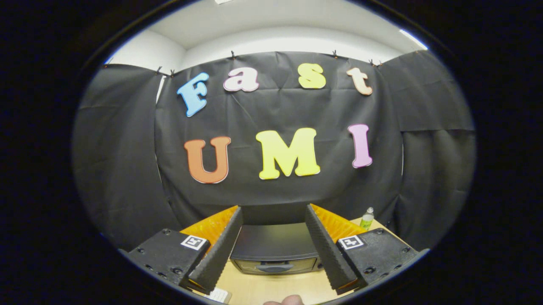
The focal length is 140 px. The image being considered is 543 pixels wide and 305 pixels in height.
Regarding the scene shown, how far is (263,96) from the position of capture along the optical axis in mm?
735

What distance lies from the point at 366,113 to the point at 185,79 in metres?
1.339

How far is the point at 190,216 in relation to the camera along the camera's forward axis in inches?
26.55

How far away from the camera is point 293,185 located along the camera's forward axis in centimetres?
72.0

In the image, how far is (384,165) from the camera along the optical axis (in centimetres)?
72.4

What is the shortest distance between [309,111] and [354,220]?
863 millimetres

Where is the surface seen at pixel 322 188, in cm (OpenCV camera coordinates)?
(26.6, 21.8, 71.6)

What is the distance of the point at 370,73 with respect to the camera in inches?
28.51

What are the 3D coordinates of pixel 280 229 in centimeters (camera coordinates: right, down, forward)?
(2.0, 33.2, 45.1)

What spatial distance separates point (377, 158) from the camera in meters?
0.732

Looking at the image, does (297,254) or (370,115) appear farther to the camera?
(370,115)

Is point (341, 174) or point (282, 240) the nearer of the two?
point (282, 240)

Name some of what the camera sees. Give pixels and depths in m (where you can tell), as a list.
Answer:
- black cloth wall [275,195]: 0.711 m
- light wooden table [271,288]
- black toaster oven [273,248]: 0.331 m
- green label [367,218]: 0.435 m
- handle [275,267]

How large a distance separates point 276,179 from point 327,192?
30.4cm

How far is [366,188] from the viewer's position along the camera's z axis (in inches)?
28.34

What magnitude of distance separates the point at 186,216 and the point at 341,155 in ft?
3.562

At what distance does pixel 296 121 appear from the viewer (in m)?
0.748
